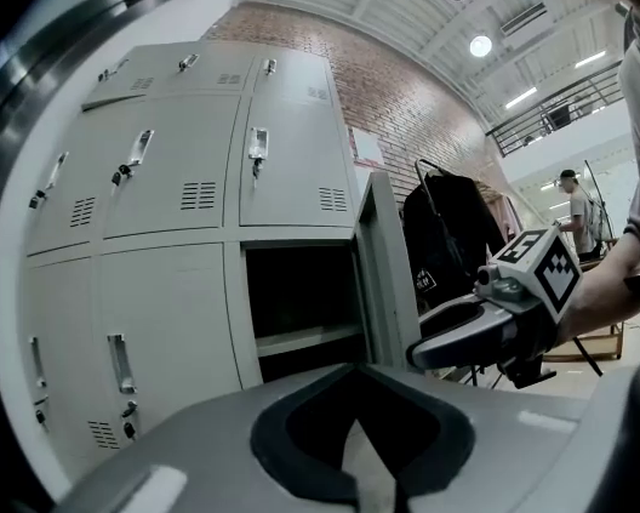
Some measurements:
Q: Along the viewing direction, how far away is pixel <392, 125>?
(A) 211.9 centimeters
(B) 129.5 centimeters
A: (B) 129.5 centimeters
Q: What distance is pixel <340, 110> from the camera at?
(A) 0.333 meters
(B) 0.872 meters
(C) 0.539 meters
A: (C) 0.539 meters
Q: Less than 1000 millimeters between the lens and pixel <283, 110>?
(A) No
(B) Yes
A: (B) Yes
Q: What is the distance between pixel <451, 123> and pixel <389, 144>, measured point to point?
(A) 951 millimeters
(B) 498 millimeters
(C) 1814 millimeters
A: (C) 1814 millimeters
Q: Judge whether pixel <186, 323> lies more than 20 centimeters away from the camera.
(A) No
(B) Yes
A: (B) Yes
